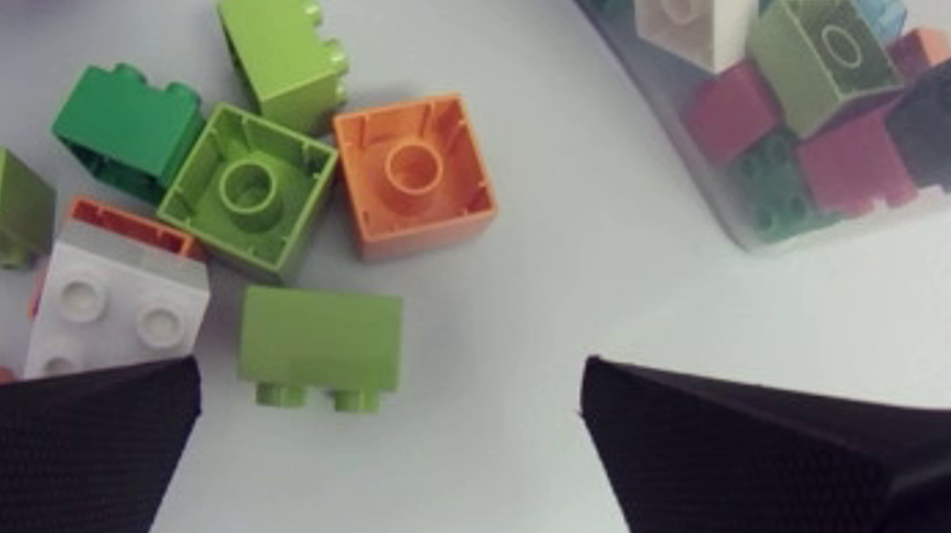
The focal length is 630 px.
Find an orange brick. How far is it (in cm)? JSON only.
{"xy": [421, 171], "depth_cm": 14.8}
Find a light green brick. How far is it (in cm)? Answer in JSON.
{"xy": [320, 344], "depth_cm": 11.9}
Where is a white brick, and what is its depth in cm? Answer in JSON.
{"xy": [119, 311], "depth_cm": 10.7}
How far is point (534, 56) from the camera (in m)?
0.181
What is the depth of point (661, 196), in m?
0.171
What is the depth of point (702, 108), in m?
0.154
